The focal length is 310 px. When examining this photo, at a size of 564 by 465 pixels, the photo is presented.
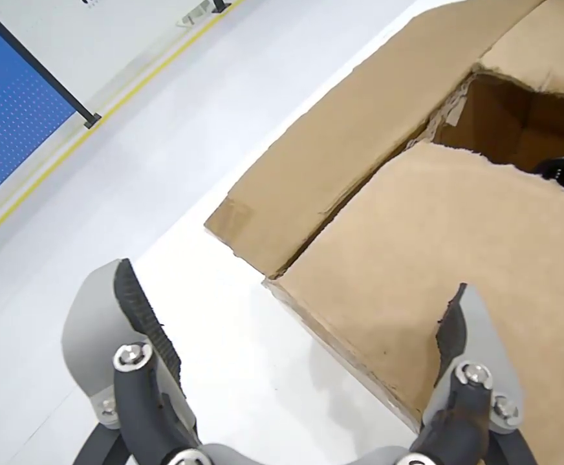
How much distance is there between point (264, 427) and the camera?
0.268 metres

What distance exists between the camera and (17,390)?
130.7 centimetres

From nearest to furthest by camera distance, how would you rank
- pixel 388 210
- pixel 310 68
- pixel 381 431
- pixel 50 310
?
1. pixel 388 210
2. pixel 381 431
3. pixel 50 310
4. pixel 310 68

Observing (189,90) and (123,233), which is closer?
(123,233)

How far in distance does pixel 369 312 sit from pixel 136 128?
7.673ft

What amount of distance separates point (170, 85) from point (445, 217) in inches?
98.76

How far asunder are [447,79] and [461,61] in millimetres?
21

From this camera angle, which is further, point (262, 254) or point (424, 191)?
point (262, 254)

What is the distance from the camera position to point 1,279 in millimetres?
1821

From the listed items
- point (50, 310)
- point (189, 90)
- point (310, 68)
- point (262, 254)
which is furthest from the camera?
point (189, 90)

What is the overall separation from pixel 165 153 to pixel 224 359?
5.694 feet

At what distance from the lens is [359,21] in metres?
1.860

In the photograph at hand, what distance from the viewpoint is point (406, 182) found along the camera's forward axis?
0.495 ft

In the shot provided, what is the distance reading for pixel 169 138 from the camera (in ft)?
6.279

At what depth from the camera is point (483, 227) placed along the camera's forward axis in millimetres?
128

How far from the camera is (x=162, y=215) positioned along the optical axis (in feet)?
5.142

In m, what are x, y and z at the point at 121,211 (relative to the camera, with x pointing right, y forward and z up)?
(-0.854, 1.701, 0.109)

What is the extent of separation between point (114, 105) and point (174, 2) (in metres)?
0.893

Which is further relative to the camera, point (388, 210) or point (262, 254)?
point (262, 254)

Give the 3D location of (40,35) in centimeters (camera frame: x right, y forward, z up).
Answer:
(-153.1, 204.1, 124.8)

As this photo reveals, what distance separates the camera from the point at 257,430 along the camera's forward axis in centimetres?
26.9

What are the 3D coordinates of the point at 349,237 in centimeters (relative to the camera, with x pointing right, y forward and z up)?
(3.1, 14.4, -0.2)

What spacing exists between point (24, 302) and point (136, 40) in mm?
1962
